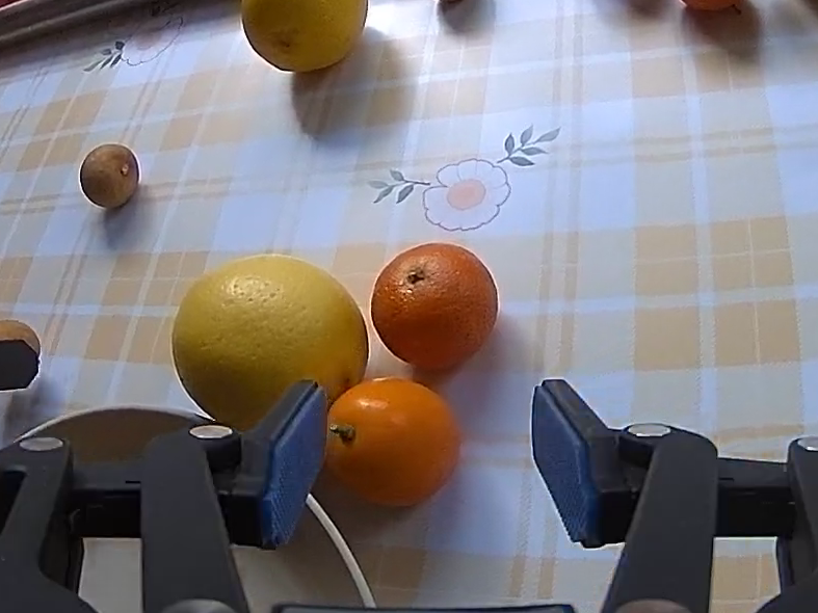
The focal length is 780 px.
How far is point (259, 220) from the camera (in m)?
0.300
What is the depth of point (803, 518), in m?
0.071
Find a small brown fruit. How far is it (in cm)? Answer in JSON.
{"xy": [108, 174], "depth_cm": 31.7}
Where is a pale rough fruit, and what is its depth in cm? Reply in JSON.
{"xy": [259, 324], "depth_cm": 20.8}
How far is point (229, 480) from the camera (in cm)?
9.2
